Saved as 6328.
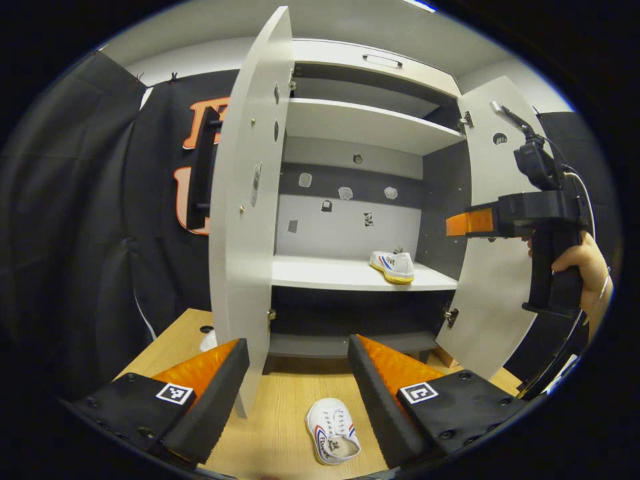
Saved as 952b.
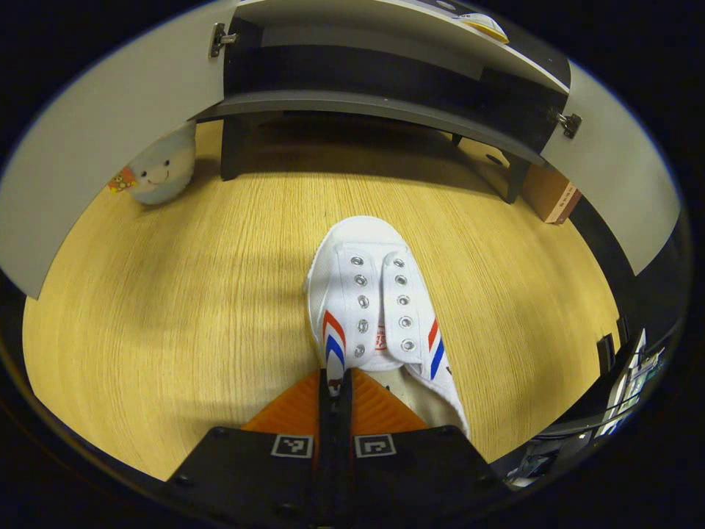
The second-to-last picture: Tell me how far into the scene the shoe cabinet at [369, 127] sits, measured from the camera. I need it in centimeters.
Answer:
Approximately 50.9 centimetres.
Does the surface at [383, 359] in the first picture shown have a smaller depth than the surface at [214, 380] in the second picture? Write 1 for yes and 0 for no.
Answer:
1
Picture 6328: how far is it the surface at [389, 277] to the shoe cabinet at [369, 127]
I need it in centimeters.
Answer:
Approximately 45.3 centimetres.
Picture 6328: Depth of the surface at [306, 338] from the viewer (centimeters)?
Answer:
Approximately 47.6 centimetres.
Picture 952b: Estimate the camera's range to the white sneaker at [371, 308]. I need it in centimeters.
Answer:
Approximately 14.8 centimetres.
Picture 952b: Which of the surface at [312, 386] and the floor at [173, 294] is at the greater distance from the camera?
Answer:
The floor at [173, 294].
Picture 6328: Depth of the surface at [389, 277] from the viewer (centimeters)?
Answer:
Approximately 42.7 centimetres.
